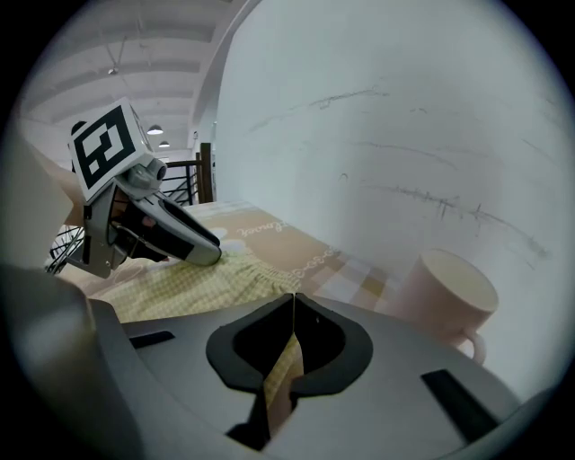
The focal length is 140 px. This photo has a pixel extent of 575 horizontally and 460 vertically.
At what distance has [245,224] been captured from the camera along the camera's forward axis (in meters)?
0.334

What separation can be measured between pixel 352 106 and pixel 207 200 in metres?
2.262

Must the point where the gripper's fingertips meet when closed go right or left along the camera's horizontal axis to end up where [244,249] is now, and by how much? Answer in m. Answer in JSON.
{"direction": "left", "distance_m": 0.080}

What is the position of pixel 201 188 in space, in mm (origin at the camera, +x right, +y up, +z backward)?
(-1389, 602, -1793)

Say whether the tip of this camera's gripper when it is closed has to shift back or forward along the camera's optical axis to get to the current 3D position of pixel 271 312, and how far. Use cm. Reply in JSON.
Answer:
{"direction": "back", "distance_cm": 2.8}

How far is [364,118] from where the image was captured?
0.533 ft

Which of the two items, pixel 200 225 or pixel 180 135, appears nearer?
pixel 200 225

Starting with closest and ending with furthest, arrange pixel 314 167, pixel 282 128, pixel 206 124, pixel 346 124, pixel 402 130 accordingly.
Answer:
1. pixel 402 130
2. pixel 346 124
3. pixel 314 167
4. pixel 282 128
5. pixel 206 124

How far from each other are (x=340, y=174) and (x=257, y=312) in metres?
0.231

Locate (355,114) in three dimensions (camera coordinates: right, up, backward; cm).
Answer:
(10.0, 18.3, -17.0)

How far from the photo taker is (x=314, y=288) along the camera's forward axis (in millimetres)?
167

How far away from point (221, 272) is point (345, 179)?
0.239 metres

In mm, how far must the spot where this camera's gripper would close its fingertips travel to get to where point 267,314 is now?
33

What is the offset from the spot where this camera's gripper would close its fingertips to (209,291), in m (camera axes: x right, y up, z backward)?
(-0.089, -0.020, -0.027)

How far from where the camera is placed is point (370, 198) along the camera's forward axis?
0.191 m

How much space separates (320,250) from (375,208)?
4.75 inches

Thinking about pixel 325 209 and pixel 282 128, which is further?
pixel 282 128

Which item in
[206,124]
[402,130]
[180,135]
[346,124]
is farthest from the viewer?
[180,135]

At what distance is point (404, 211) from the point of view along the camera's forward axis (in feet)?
0.514

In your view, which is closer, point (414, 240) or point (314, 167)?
point (414, 240)

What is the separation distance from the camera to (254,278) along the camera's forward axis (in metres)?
0.160

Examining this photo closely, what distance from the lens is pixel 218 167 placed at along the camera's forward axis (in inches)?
31.86

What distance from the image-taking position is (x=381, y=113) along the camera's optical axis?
14.2 cm

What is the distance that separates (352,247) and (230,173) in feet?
2.211

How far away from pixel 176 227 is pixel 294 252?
0.586ft

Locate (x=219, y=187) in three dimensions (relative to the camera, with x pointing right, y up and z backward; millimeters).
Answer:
(-509, 281, -853)

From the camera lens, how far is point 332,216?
25.0 cm
